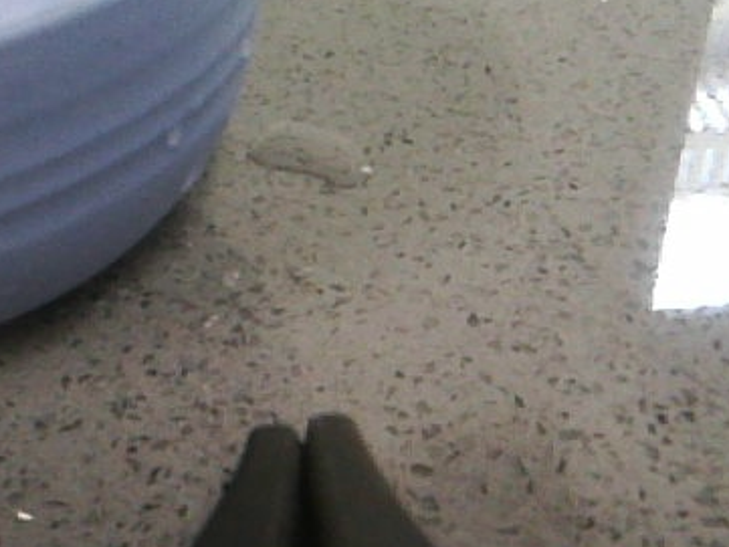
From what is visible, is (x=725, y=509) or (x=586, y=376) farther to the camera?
(x=586, y=376)

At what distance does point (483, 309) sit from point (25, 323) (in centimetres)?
8.7

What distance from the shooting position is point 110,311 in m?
0.188

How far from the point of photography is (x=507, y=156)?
0.225m

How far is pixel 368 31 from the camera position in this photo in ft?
0.903

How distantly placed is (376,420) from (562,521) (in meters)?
0.034

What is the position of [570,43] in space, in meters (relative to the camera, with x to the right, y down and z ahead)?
(0.055, -0.062, 0.265)

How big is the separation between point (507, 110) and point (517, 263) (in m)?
0.058

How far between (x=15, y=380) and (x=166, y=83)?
0.066 meters

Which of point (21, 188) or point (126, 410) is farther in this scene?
point (126, 410)

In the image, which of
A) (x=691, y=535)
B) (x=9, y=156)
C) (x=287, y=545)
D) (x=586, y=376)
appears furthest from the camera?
(x=586, y=376)

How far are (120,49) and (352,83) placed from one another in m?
0.127

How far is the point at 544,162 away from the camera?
223mm

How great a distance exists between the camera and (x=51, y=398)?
171 millimetres

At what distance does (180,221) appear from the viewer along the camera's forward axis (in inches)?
8.18

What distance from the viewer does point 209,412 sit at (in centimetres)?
16.8

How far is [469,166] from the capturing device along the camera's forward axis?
0.729 feet

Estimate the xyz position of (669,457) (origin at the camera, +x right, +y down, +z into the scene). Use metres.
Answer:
(0.048, 0.029, 0.160)

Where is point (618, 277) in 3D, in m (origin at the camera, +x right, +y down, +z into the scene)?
(0.049, 0.001, 0.193)

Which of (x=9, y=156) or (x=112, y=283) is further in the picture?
(x=112, y=283)

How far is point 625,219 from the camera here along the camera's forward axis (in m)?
0.207

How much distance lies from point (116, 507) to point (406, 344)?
58 mm

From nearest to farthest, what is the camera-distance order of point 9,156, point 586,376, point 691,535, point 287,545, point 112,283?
point 287,545 < point 9,156 < point 691,535 < point 586,376 < point 112,283
